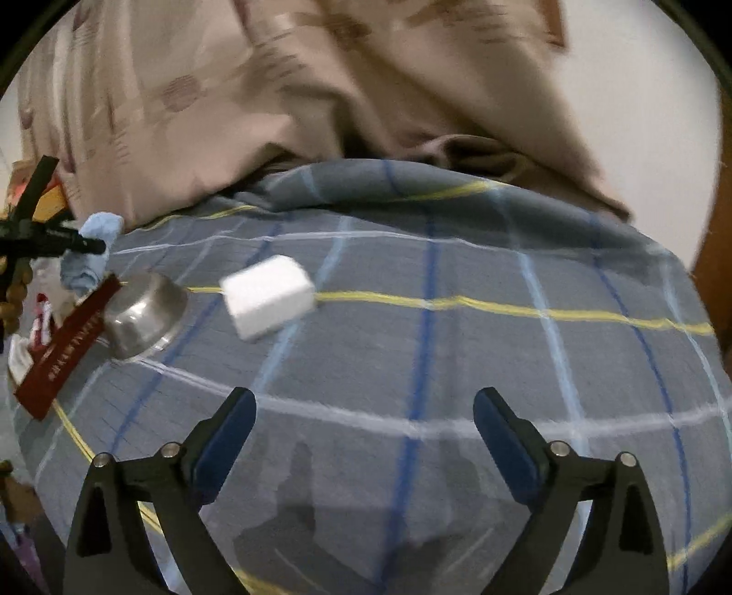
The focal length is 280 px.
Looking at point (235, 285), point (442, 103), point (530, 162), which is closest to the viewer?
point (235, 285)

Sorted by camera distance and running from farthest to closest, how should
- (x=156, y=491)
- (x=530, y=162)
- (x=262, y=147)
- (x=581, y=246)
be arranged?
(x=262, y=147), (x=530, y=162), (x=581, y=246), (x=156, y=491)

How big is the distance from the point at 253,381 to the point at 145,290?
167 mm

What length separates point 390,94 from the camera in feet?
1.076

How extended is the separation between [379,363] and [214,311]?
0.570ft

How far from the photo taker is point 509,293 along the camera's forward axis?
22.8 cm

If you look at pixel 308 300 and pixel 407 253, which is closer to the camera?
pixel 308 300

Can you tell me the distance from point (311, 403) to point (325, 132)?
31.5cm

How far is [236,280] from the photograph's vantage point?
0.753 feet

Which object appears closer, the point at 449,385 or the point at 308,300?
the point at 449,385

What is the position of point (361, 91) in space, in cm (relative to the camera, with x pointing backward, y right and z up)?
(-25.8, -0.4, 25.8)

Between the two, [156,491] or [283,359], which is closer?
[156,491]

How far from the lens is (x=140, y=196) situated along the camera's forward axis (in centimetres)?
46.1

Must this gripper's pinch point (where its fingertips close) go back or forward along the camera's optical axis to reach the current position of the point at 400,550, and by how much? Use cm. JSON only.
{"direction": "back", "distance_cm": 3.6}

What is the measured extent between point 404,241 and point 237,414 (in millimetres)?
260

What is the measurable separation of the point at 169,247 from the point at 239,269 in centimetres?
22.6

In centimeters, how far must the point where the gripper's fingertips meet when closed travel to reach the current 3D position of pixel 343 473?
5.0

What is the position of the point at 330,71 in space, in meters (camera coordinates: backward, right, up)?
(-0.227, -0.038, 0.265)

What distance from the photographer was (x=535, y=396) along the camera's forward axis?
0.485ft

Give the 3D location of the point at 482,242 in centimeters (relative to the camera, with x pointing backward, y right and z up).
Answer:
(-29.5, 13.4, 7.8)

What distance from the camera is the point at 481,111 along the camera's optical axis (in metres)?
0.258

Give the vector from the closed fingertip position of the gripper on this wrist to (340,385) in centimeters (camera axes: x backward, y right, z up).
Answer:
(-4.5, -1.6, -1.0)

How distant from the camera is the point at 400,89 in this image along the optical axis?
31.5 centimetres

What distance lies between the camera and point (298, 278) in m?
0.219

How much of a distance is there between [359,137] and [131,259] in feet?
1.561

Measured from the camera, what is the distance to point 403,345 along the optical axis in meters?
0.195

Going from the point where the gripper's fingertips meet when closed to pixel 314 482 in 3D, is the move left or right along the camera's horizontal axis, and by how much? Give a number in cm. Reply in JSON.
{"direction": "left", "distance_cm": 2.7}
